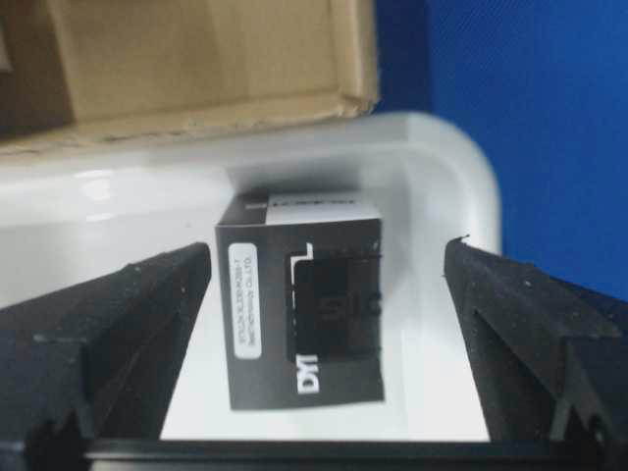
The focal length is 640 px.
- camera depth of point (248, 252): 6.9 in
- point (208, 163) depth (from camera): 7.2 in
- front-most of point (254, 299), point (387, 45): point (254, 299)
- point (360, 359) camera depth: 7.4 in
- point (208, 60) camera distance: 8.5 in
- sensor-to-point (520, 235) distance: 9.4 in
